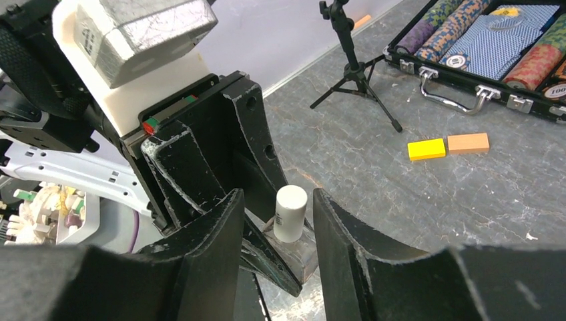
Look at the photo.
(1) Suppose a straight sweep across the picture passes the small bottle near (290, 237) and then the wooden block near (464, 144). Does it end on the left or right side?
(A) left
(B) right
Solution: B
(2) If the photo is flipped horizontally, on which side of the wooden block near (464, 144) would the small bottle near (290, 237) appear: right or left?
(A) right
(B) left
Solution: A
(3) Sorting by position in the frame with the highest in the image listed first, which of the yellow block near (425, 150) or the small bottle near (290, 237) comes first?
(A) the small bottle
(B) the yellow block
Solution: B
